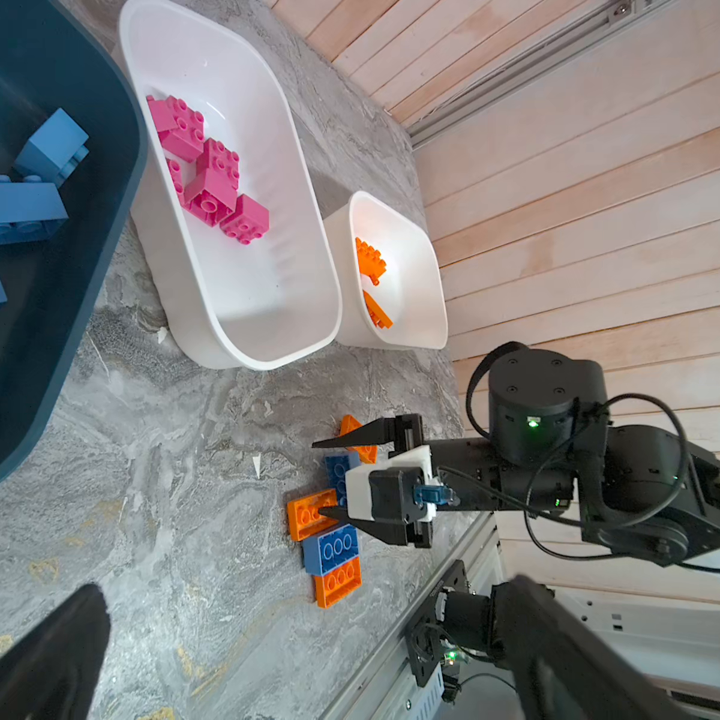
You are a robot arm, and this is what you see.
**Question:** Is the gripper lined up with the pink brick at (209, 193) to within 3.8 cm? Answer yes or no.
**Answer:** no

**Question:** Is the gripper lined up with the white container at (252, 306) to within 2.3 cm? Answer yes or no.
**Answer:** no

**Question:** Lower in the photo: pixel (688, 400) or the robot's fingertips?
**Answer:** the robot's fingertips

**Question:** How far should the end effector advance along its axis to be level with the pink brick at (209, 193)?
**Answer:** roughly 28.9 cm

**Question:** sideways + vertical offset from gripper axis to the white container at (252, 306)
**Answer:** left 4.2 cm; down 3.1 cm

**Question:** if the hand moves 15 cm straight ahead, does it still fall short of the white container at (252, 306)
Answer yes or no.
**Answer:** yes

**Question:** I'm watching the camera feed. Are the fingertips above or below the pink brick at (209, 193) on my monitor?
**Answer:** below

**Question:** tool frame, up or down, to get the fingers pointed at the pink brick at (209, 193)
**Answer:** up

